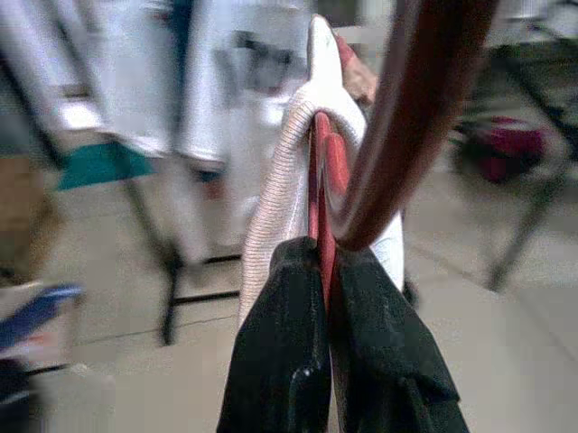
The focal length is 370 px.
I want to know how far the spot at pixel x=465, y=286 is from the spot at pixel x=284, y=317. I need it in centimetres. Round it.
105cm

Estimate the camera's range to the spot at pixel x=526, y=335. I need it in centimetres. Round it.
88cm

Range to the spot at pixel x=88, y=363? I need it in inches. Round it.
36in

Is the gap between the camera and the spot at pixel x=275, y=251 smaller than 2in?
no

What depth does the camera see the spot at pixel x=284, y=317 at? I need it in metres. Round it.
0.06m

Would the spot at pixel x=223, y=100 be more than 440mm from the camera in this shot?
yes

